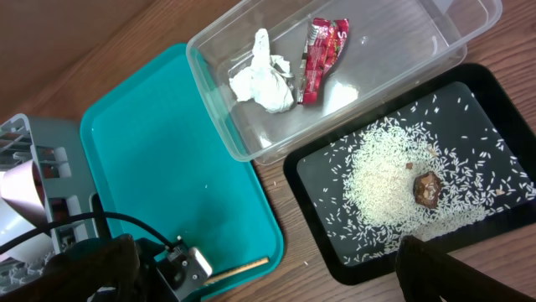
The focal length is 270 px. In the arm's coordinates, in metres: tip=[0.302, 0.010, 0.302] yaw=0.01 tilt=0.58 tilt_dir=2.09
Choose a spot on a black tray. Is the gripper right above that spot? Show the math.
Black tray: at (495, 100)
Going straight down, the gripper lands at: (332, 188)
Offset right in the image ≈ 0.192 m
Offset up in the image ≈ 0.110 m
Image right, in the arm's axes = (cos(yaw), sin(yaw)) = (cos(0.01), sin(0.01)) = (1.000, 0.010)
Image up, in the arm's axes = (-sin(yaw), cos(yaw)) = (-0.010, 1.000)
Move = offset right × image right + offset up × image up = 0.192 × (1.000, 0.010) + 0.110 × (-0.010, 1.000) = (0.191, 0.112) m
Target = tip + move = (0.302, 0.010) + (0.191, 0.112) = (0.493, 0.122) m
Distance to move = √(0.191² + 0.112²) = 0.221 m
Lined up (within 0.02 m)? 0.221 ≥ 0.02, so no
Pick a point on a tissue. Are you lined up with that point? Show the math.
Tissue: at (261, 75)
Going straight down, the gripper lands at: (332, 188)
Offset right in the image ≈ -0.094 m
Offset up in the image ≈ 0.161 m
Image right, in the arm's axes = (cos(yaw), sin(yaw)) = (cos(0.01), sin(0.01)) = (1.000, 0.010)
Image up, in the arm's axes = (-sin(yaw), cos(yaw)) = (-0.010, 1.000)
Move = offset right × image right + offset up × image up = -0.094 × (1.000, 0.010) + 0.161 × (-0.010, 1.000) = (-0.096, 0.160) m
Target = tip + move = (0.302, 0.010) + (-0.096, 0.160) = (0.206, 0.170) m
Distance to move = √((-0.096)² + 0.160²) = 0.187 m
Lined up (within 0.02 m)? 0.187 ≥ 0.02, so no
